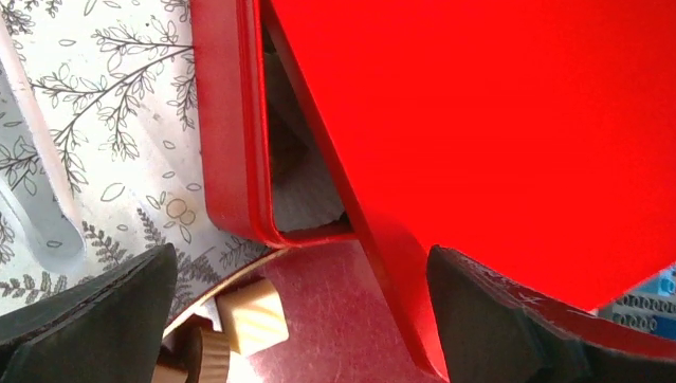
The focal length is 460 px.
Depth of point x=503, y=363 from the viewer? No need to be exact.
10 cm
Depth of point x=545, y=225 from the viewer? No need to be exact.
18 cm
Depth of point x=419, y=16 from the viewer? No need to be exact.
17 cm
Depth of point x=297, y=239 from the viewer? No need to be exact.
17 cm
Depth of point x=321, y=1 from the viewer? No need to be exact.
16 cm
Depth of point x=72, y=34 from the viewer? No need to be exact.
17 cm
